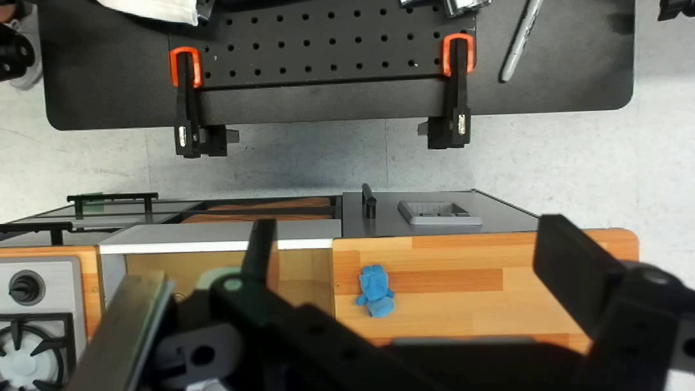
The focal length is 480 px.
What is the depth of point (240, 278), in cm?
11.6
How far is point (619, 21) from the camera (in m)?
0.544
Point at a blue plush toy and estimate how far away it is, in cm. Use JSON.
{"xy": [378, 296], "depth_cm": 58.4}
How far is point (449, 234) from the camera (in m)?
0.648
